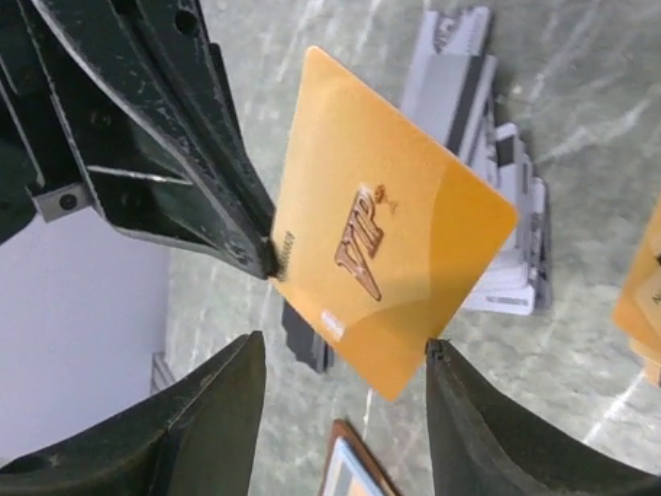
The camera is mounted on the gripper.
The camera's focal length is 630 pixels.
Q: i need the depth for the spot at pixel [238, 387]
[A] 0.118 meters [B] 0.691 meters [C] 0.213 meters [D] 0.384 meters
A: [A]
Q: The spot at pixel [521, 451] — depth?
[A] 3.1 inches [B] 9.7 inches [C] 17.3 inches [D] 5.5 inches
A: [A]
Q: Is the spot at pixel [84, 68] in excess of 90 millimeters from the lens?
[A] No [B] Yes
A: [B]
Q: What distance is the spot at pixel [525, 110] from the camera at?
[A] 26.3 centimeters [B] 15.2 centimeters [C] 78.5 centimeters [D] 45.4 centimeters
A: [A]
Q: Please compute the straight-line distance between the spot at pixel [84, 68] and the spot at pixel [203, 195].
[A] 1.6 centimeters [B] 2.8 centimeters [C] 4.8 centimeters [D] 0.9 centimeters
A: [C]
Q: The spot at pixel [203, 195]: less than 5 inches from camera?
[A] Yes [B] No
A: [B]
